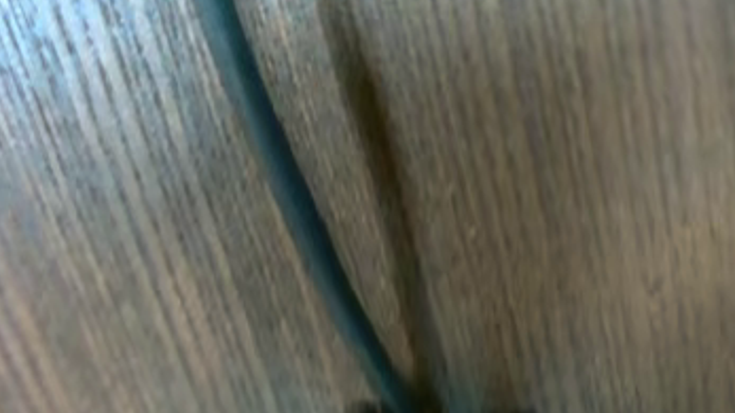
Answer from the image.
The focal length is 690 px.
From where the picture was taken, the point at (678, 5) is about 8.6 centimetres away.
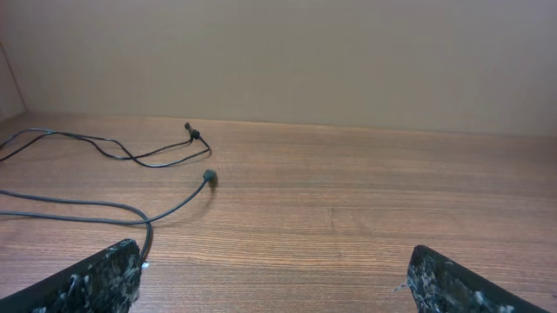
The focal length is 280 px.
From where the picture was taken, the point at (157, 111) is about 62.6 centimetres away.
